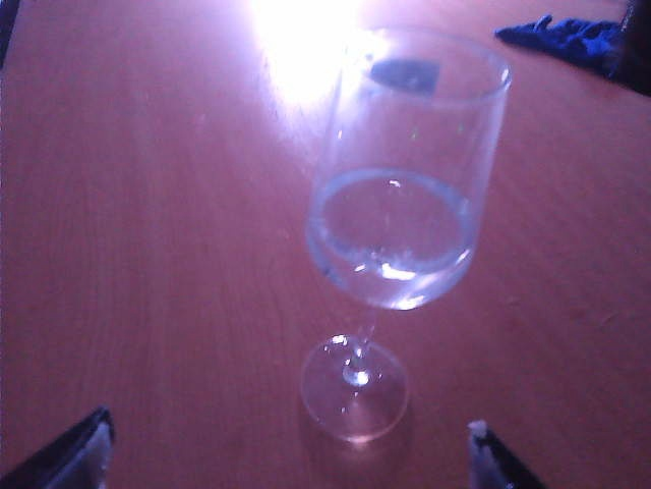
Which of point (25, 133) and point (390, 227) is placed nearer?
point (390, 227)

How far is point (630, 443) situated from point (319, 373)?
0.210 m

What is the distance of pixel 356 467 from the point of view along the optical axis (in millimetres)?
282

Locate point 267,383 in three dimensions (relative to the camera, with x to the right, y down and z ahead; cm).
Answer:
(-4.6, 9.4, 31.6)

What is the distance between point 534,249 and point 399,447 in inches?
9.17

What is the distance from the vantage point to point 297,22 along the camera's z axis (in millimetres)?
755

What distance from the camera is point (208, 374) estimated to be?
31.8cm

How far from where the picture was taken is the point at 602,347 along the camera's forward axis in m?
0.356

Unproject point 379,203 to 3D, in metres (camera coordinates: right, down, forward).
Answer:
(0.018, -0.017, 0.179)

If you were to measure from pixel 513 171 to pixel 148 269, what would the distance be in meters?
0.386

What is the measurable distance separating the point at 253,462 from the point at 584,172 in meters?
0.457

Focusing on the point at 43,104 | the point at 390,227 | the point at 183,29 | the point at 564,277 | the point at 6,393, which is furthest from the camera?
the point at 183,29

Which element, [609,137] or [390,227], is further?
[609,137]

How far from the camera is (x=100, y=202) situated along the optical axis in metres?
0.429

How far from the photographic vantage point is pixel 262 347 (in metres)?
0.335

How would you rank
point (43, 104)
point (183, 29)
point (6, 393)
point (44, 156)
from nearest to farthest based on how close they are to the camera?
point (6, 393) → point (44, 156) → point (43, 104) → point (183, 29)

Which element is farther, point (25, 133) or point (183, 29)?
point (183, 29)

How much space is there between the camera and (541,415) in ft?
1.030

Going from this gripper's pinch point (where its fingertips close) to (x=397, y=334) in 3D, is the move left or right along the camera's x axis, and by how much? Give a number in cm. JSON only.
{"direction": "right", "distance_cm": 5.7}

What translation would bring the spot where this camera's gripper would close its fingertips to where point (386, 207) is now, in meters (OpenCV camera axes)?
(0.029, -0.053, 0.084)

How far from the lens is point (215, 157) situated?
48.9 cm

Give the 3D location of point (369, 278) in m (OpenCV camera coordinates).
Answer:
(0.015, 0.014, 0.189)

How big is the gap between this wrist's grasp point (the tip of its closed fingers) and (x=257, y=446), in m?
0.213

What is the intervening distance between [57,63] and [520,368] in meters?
0.652

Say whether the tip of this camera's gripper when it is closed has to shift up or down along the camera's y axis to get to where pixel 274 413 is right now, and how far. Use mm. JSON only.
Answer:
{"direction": "down", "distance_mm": 71}

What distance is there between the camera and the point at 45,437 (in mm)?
281

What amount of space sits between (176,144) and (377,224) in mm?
383
